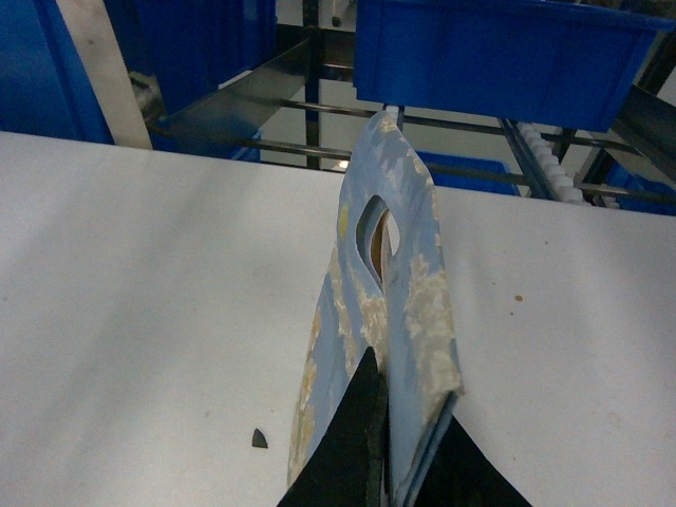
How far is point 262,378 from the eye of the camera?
0.241 metres

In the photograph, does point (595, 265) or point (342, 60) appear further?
point (342, 60)

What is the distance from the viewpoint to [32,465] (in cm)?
20.7

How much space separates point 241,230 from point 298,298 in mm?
80

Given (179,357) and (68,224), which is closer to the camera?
(179,357)

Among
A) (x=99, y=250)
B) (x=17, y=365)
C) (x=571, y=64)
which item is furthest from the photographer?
(x=571, y=64)

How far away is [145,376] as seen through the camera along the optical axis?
0.240 metres

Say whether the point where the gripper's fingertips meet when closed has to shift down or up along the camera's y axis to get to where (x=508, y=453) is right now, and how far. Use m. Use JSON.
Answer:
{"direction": "down", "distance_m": 0.076}

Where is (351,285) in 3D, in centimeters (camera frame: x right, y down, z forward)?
(0.1, 0.8, 14.5)

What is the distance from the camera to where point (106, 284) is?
0.930 feet

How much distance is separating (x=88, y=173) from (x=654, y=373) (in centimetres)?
44.6

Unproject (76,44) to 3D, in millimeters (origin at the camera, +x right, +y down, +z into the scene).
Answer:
(-213, -172, 330)

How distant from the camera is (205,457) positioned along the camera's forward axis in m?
0.212

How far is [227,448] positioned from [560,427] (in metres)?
0.178

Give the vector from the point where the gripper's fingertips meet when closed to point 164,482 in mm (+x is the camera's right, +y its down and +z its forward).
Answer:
(-98, 83, 103)

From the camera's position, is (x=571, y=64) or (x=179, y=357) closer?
(x=179, y=357)

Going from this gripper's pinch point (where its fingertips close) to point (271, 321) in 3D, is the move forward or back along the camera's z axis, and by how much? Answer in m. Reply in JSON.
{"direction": "forward", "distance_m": 0.167}

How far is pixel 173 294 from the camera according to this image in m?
0.280

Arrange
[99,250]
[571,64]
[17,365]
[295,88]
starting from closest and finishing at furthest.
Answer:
1. [17,365]
2. [99,250]
3. [571,64]
4. [295,88]

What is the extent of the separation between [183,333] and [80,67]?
0.327 metres

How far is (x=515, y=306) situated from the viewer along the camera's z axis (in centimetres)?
28.7

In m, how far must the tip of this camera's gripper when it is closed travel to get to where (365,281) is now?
0.037

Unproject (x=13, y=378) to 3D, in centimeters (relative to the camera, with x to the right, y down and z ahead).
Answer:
(-18.7, 6.4, 23.6)

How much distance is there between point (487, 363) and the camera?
0.257 m

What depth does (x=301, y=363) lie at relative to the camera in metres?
0.249

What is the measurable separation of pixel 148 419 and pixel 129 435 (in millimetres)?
11

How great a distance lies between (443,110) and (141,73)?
0.535 m
